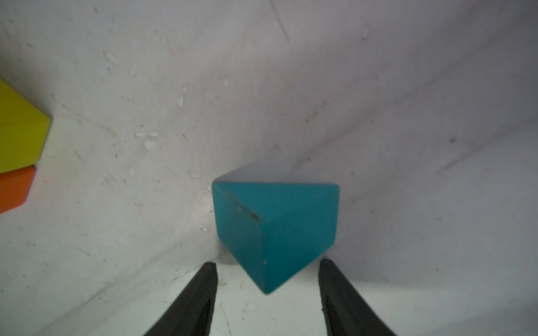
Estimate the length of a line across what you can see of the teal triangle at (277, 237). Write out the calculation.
True size ≈ 5.5 cm
Edges: (218, 235), (334, 240)
Size in the image = √((334 − 218)² + (240 − 235)²) = 116 px
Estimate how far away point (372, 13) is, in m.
0.063
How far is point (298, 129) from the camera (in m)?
0.078
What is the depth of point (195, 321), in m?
0.072
